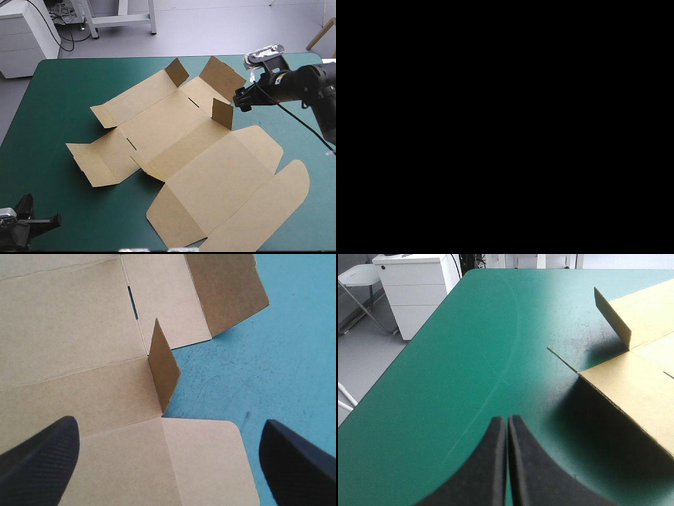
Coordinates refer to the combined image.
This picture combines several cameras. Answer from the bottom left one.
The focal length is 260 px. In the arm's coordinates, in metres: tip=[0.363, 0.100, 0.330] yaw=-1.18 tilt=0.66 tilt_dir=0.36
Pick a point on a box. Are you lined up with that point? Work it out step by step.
Box: at (69, 332)
Where the gripper would land if lowered vertically: (162, 443)
Offset right in the picture: about -0.146 m
Offset up in the picture: about 0.158 m
Picture right, in the arm's axes = (cos(yaw), sin(yaw)) = (cos(-1.18), sin(-1.18)) = (0.381, -0.925)
Picture up, in the arm's axes = (-sin(yaw), cos(yaw)) = (0.925, 0.381)
Move = offset right * picture right + offset up * picture up = -0.146 * (0.381, -0.925) + 0.158 * (0.925, 0.381) = (0.091, 0.195) m
New position = tip + move = (0.363, 0.100) + (0.091, 0.195) = (0.454, 0.295) m
Length of the move = sqrt(0.091^2 + 0.195^2) = 0.215 m
Lined up (within 0.02 m)? 0.215 >= 0.02, so no
